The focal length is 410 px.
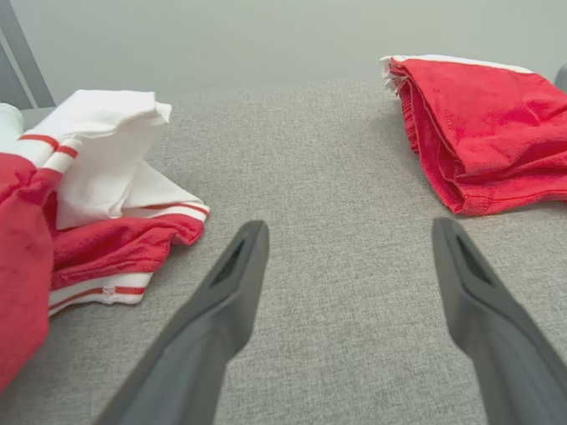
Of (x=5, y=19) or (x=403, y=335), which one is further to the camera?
(x=5, y=19)

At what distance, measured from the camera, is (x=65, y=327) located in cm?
20.5

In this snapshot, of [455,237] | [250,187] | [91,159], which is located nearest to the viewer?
[455,237]

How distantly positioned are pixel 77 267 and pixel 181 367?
0.515 ft

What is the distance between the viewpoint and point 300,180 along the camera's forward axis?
0.279 m

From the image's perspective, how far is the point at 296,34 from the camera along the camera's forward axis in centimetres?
68.0

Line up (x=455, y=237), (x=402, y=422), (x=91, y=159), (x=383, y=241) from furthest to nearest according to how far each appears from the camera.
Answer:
1. (x=383, y=241)
2. (x=91, y=159)
3. (x=402, y=422)
4. (x=455, y=237)

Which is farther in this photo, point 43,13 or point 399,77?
point 43,13

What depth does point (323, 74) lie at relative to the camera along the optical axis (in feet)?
2.381

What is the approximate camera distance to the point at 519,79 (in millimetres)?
323

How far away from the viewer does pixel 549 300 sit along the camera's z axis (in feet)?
0.637

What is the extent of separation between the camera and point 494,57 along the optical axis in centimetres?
72.9

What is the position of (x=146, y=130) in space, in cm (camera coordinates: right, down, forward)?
(-7.0, -4.2, 21.8)

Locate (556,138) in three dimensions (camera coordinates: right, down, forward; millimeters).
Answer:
(174, -47, 242)

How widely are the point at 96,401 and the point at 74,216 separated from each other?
0.084 m

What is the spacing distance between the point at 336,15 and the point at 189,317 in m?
0.688

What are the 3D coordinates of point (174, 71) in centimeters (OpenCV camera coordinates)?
(-18.0, -23.7, 70.4)

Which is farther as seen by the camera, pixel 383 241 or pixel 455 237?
pixel 383 241

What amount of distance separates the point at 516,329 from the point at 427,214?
7.23 inches

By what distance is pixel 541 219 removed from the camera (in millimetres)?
238

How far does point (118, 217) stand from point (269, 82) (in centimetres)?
56.3

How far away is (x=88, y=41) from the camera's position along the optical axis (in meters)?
0.665

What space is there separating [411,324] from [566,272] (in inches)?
3.78
